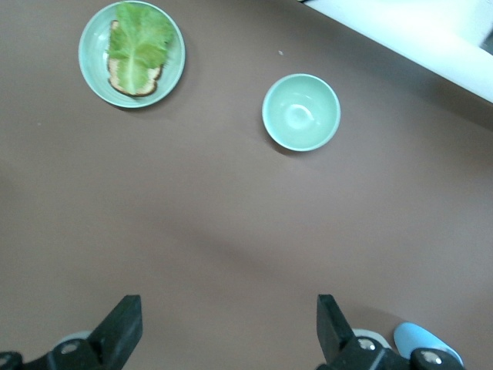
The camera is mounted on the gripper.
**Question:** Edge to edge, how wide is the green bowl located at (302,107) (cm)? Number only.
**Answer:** 13.7

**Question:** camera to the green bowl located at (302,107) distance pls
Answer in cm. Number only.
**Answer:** 55.8

